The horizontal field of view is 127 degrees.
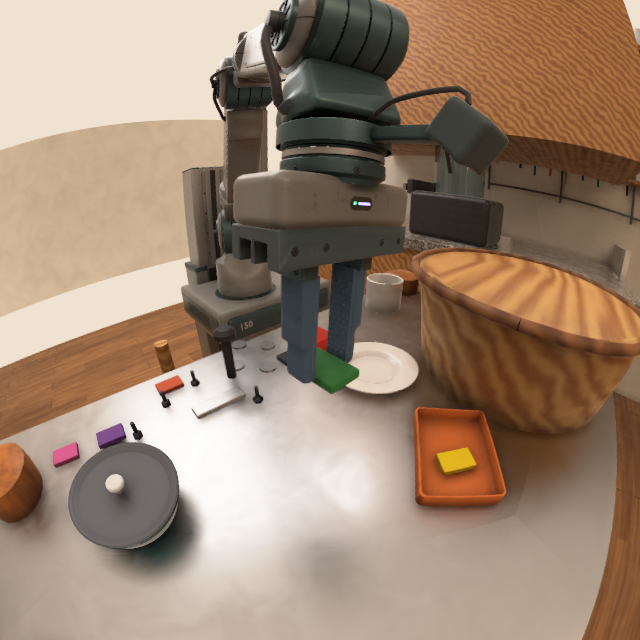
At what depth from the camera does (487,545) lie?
0.188 metres

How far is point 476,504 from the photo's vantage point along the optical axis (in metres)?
0.230

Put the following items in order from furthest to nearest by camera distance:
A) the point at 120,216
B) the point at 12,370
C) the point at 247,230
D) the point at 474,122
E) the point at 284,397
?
the point at 120,216 > the point at 12,370 > the point at 284,397 > the point at 247,230 > the point at 474,122

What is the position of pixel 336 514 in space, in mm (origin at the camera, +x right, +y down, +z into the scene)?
(17, 195, 244)

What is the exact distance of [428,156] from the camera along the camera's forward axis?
218.4 centimetres

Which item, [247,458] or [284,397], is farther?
[284,397]

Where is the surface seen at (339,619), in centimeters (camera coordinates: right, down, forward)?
(1.6, 24.3, 14.4)

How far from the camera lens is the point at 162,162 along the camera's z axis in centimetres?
430.5

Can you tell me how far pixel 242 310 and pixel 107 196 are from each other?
5253 mm

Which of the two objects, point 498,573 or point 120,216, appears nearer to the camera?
point 498,573

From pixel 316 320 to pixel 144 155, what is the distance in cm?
583.1

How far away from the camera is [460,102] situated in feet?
0.263

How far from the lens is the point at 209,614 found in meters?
0.138

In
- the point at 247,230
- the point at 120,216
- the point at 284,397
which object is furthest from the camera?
the point at 120,216

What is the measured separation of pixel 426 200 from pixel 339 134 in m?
1.540

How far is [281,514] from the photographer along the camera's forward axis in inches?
9.58

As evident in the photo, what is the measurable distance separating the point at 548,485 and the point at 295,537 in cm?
30.0

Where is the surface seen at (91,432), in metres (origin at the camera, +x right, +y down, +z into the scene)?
(-0.335, 0.165, 0.308)

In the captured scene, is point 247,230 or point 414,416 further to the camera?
point 414,416

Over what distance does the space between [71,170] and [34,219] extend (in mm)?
1050

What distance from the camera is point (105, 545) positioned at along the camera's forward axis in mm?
147

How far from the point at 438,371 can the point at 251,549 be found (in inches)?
14.20

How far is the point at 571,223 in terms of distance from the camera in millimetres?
1493
